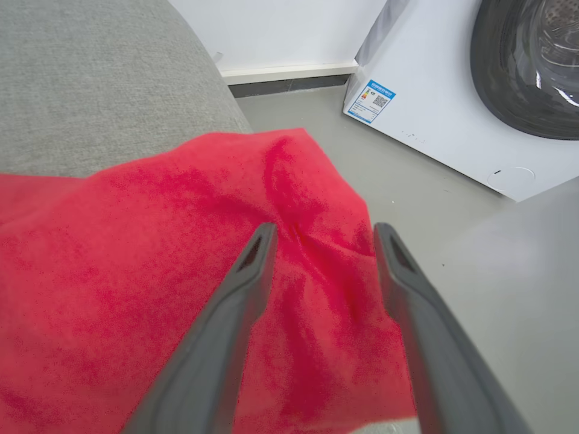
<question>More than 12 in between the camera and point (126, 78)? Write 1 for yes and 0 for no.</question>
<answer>0</answer>
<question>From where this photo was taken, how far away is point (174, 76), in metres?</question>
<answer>About 0.205 m from the camera.</answer>
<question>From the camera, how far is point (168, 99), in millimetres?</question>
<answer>Point (168, 99) sits about 194 mm away.</answer>
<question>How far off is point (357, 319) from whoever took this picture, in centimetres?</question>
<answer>I'd say 11.7 cm.</answer>
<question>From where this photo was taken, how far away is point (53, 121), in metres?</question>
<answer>Its depth is about 0.157 m.</answer>
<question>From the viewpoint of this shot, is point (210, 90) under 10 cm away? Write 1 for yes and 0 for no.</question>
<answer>0</answer>
